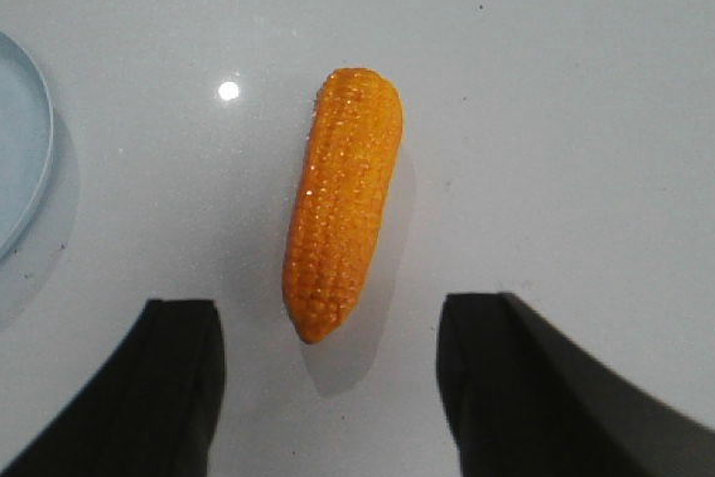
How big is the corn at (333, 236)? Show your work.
Real size: about 13.3 cm
Edges: (311, 342), (369, 69)
Size in pixels = sqrt((369 - 311)^2 + (342 - 69)^2) = 279 px
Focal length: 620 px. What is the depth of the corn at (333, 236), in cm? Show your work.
Depth = focal length * real size / size in pixels = 620 * 13.3 / 279 = 29.6 cm
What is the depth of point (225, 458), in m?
0.278
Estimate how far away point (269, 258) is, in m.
0.313
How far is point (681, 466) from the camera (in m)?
0.067
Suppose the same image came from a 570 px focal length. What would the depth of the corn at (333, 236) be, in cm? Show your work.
Depth = focal length * real size / size in pixels = 570 * 13.3 / 279 = 27.2 cm
